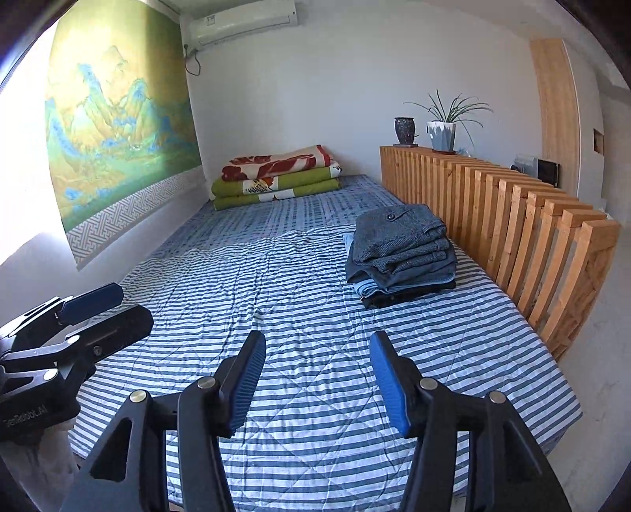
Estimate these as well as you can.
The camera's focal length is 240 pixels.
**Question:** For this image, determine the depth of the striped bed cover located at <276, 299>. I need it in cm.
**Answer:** About 56.9 cm

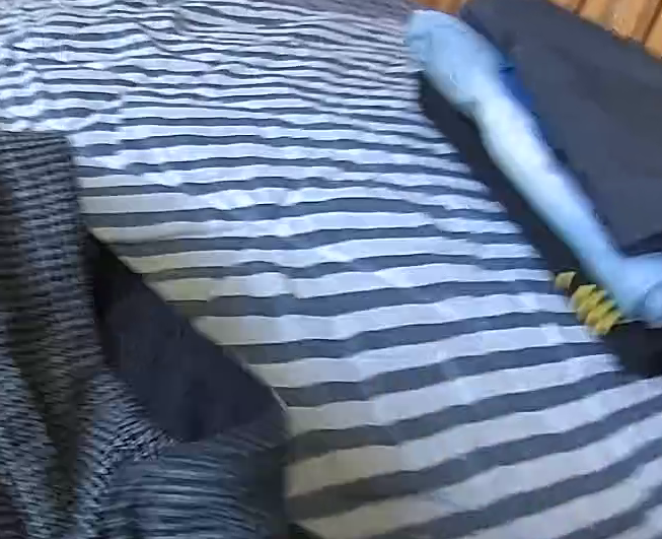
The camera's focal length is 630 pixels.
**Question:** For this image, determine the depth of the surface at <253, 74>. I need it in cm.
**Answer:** About 49.8 cm

